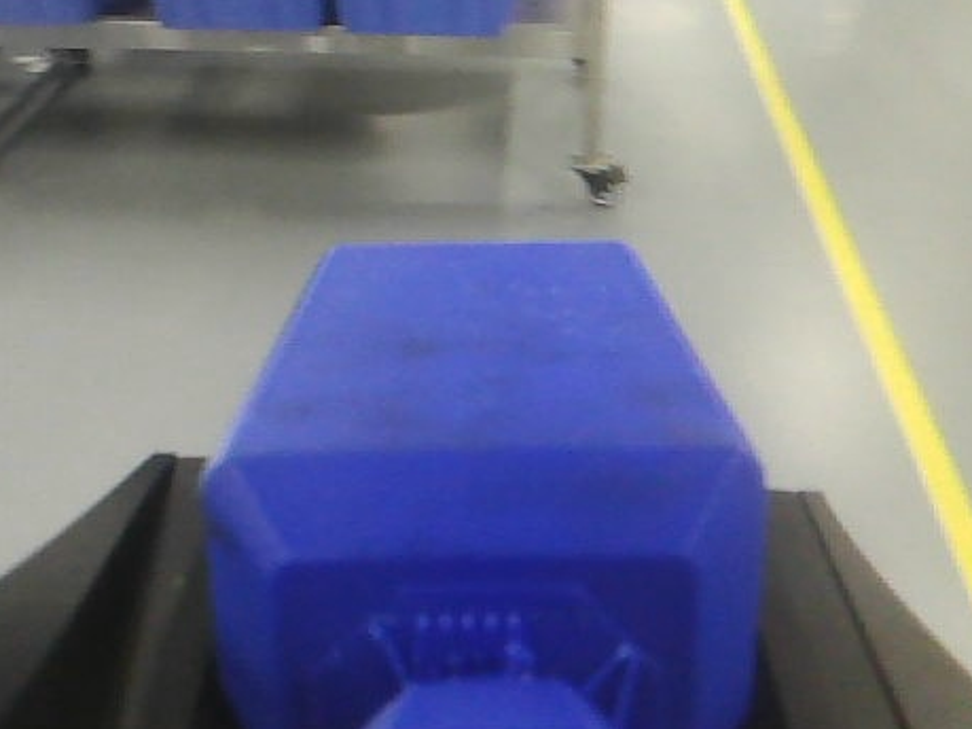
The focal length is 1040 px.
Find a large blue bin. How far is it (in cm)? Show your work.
Location: (483, 490)
Opposite edges: (212, 560), (761, 560)
Apparent size = 761 - 212 = 549 px
True size ≈ 4.4 cm
Distance = focal length · true size / apparent size = 1040 · 4.4 / 549 = 8.3 cm
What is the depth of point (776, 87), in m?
2.707
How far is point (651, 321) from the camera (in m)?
0.107
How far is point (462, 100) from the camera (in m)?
2.693
